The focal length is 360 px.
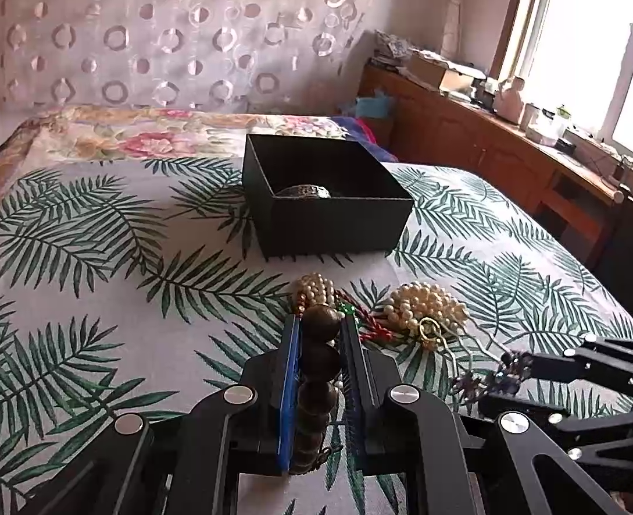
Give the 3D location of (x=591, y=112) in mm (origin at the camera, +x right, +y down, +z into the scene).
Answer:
(1436, -729, 1337)

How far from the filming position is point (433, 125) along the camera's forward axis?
67.89 inches

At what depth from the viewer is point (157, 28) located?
153.1 cm

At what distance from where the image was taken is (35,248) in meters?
0.229

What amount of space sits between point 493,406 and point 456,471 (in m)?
0.149

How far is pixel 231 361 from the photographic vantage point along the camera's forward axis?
206 mm

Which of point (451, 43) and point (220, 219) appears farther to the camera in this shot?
point (451, 43)

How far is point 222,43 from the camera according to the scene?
1748mm

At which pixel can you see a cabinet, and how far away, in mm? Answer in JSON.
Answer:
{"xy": [496, 132], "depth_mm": 1383}

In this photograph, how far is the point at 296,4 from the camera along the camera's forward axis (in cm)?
172.8

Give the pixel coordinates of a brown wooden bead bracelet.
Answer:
[320, 365]

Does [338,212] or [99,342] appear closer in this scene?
[99,342]

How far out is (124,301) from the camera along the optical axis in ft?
0.716

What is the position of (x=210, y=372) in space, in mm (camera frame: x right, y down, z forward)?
(-62, 68, 196)

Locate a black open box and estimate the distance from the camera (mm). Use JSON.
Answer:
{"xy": [322, 202], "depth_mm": 267}

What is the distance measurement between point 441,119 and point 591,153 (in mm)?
803

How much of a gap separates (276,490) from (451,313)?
18.1 cm

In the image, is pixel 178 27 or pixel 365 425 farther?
pixel 178 27

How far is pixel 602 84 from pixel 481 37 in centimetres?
81.9

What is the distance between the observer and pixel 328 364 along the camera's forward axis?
11.2 centimetres
